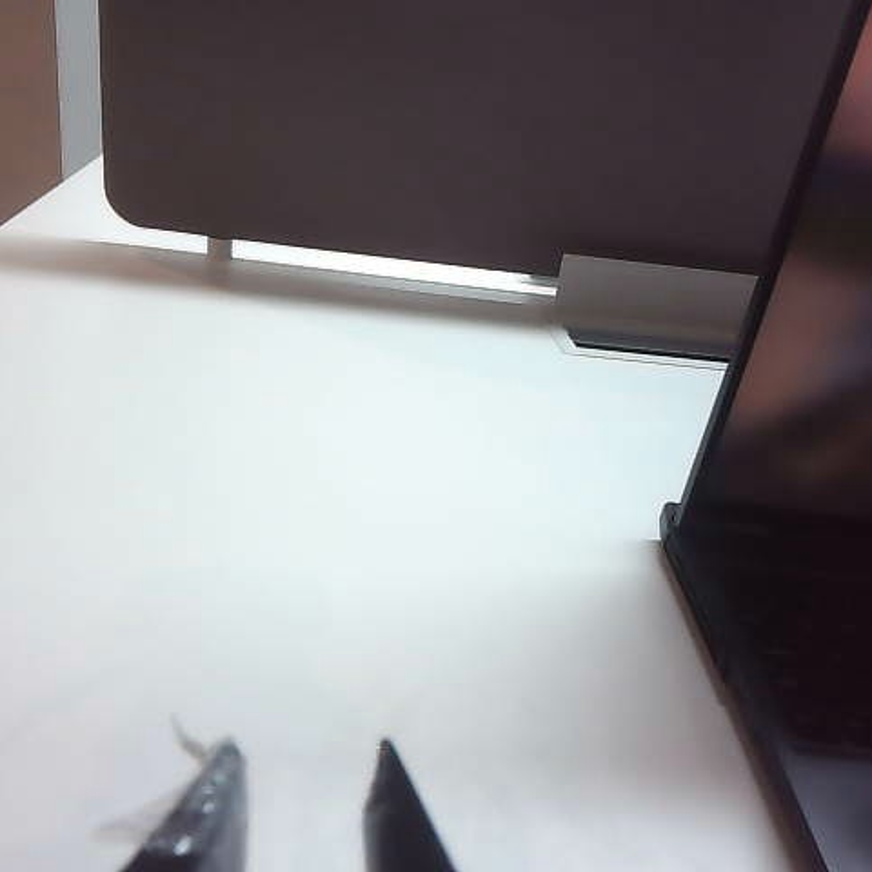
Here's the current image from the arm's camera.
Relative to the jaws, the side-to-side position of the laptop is 0.22 metres to the right.
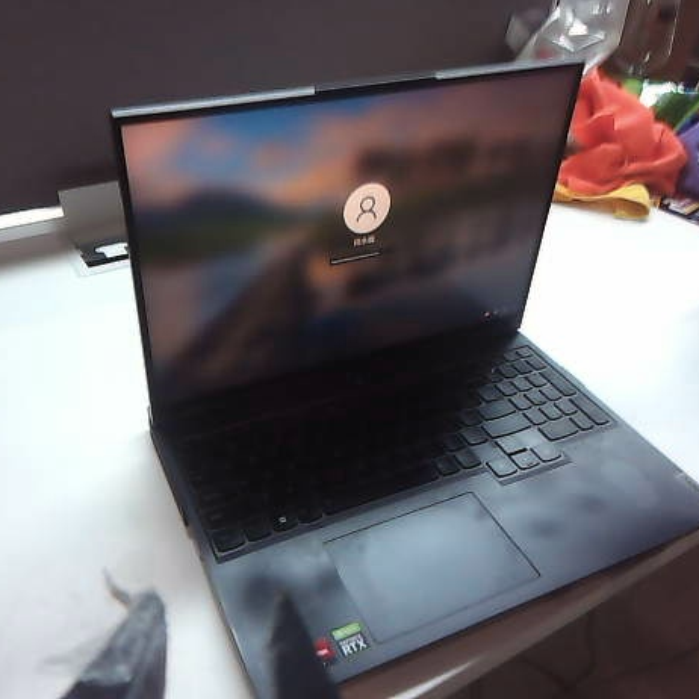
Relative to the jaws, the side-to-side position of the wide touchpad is 0.09 metres to the right.
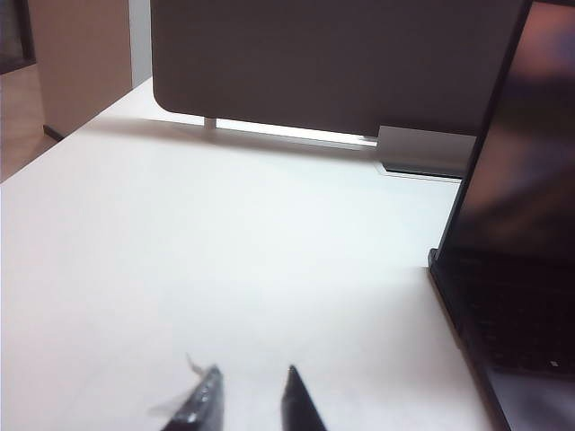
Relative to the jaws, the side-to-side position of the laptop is 0.21 metres to the right.
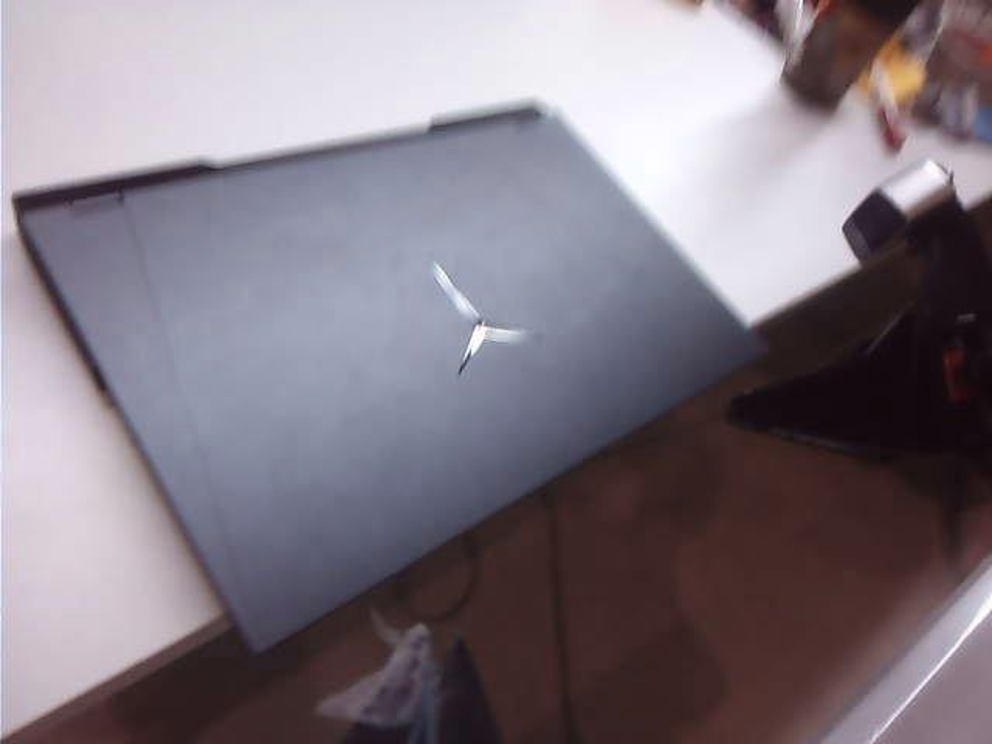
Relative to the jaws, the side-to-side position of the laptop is 0.08 metres to the left.
